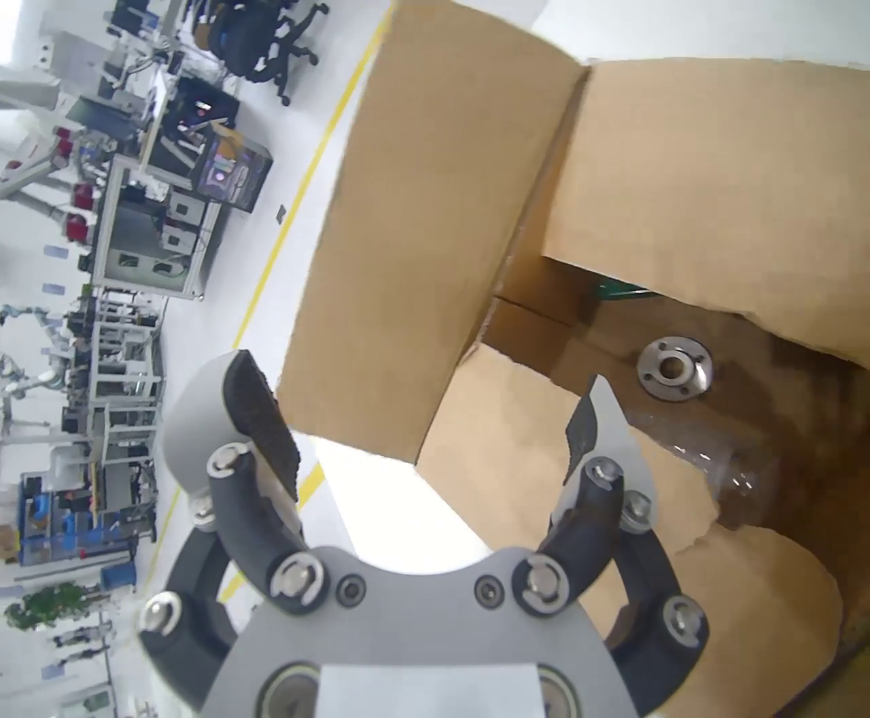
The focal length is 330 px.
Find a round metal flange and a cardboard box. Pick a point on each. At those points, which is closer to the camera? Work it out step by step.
Round metal flange: pixel (675, 367), depth ~ 28.2 cm
Cardboard box: pixel (472, 143), depth ~ 20.3 cm
Comparison: 20.3 < 28.2
Closer: cardboard box
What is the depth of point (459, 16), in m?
0.18
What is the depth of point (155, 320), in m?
4.49
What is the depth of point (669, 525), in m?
0.15
